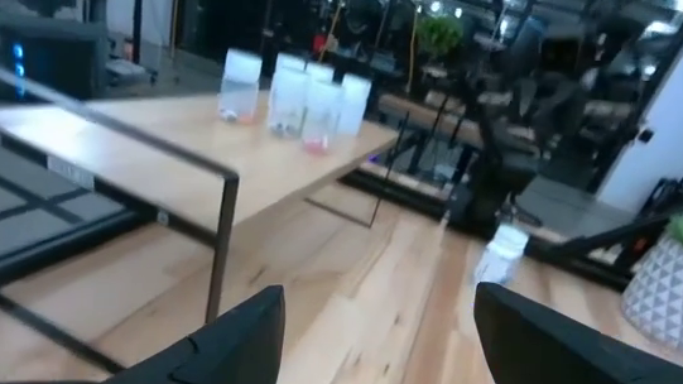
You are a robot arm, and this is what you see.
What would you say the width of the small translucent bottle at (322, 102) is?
30 millimetres.
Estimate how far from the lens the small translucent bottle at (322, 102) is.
368 millimetres.
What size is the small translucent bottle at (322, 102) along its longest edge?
64 millimetres.
